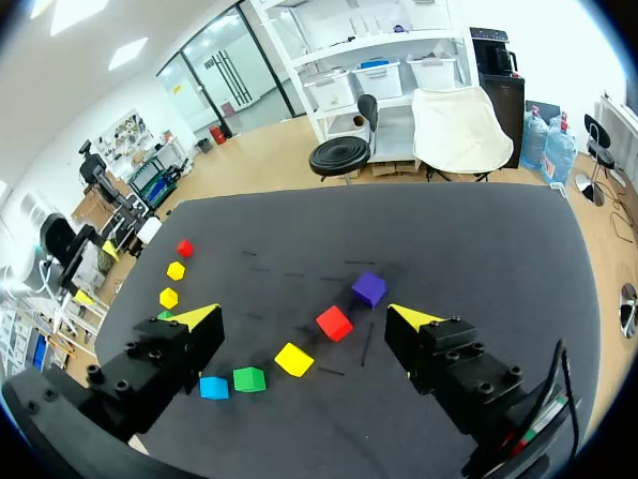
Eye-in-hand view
depth of pixel (259,103):
3.42m.
direct distance pixel (318,60)–pixel (257,328):
1.92m.
pixel (298,111) → pixel (128,260) length:
3.61m.
camera depth of pixel (243,126):
3.94m.
more distant of pixel (318,60) / pixel (128,260):
Pixel (128,260).
